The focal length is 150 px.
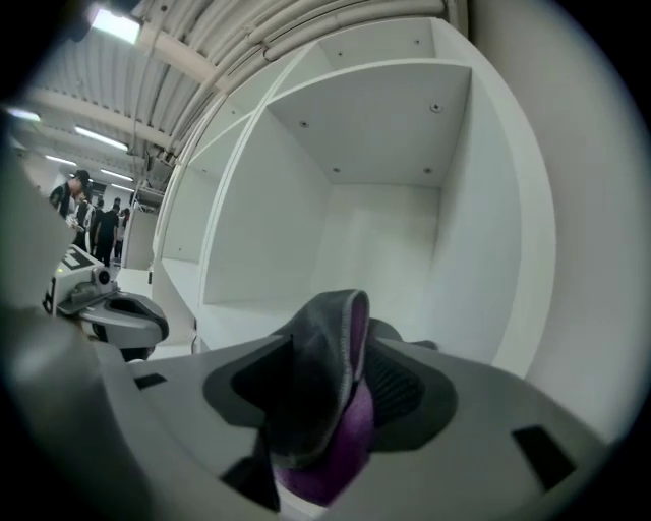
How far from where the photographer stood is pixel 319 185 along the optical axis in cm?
32.7

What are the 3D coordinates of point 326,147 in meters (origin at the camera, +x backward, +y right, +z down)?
(-0.241, -0.002, -0.207)

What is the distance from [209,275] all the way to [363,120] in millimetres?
290

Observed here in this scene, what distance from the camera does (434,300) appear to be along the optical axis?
0.20m

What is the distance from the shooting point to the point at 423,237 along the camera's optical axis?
27.4cm

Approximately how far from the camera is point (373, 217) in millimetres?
323

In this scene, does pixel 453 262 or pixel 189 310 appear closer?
pixel 453 262

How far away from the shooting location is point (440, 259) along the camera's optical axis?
8.19 inches

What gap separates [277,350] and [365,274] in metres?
0.27

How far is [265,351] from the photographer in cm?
6.8

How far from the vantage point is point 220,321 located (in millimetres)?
141

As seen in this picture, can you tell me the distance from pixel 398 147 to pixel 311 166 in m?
0.17

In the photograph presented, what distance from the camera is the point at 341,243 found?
1.152 ft

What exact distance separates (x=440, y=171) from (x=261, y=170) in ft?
0.98

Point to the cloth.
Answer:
(329, 377)

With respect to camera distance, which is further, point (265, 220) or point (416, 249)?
point (416, 249)

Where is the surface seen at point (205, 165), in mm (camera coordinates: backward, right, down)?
(-351, -369, -293)

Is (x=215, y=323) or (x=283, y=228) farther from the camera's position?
(x=283, y=228)
